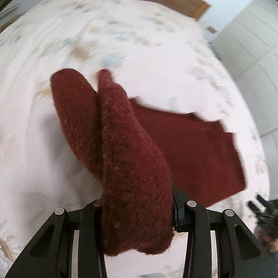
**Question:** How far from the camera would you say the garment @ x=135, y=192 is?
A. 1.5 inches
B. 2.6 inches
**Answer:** B.

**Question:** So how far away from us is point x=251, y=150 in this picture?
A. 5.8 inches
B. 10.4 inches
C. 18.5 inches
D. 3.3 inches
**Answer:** C.

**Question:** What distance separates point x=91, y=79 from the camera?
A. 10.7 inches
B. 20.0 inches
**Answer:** A.

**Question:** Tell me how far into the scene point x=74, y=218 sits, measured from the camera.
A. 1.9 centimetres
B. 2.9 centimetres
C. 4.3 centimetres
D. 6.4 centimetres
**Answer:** D.

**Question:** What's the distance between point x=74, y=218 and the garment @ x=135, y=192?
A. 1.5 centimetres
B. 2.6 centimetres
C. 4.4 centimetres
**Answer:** C.

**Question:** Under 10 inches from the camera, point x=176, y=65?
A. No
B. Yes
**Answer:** A.

